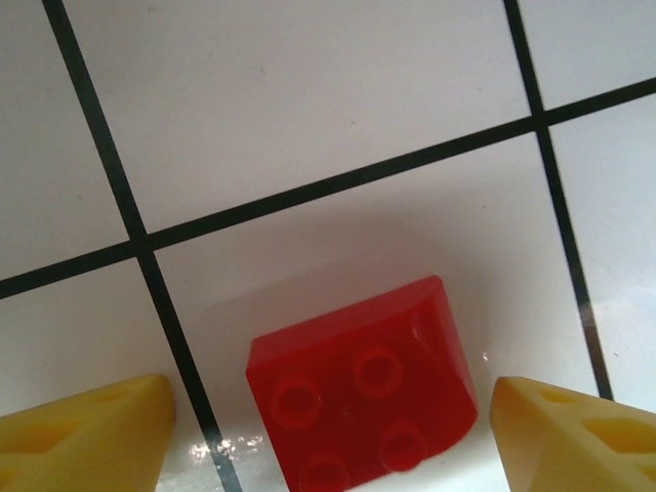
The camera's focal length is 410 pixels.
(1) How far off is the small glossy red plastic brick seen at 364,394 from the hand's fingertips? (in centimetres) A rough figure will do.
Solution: My estimate: 2 cm.
